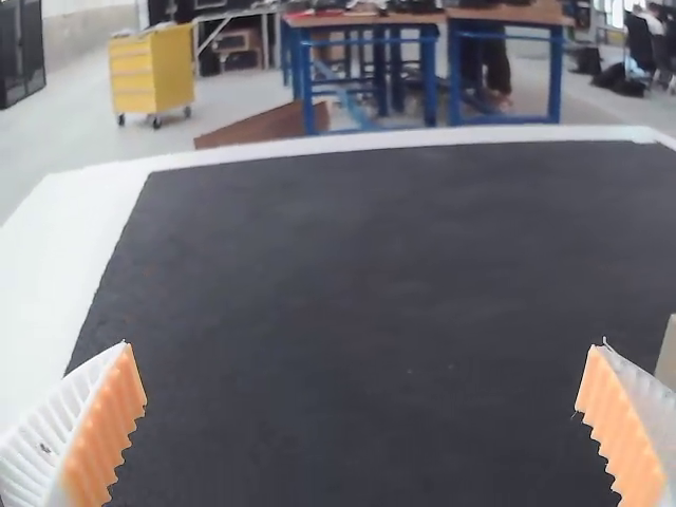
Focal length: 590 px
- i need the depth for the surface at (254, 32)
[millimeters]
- About 6391 mm
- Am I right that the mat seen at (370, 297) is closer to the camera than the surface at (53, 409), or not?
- No
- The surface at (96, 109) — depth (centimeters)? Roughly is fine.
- About 533 cm
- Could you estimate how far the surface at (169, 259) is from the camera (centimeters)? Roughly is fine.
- About 62 cm
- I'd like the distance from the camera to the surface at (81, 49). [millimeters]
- About 5850 mm
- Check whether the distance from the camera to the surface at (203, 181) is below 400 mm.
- No
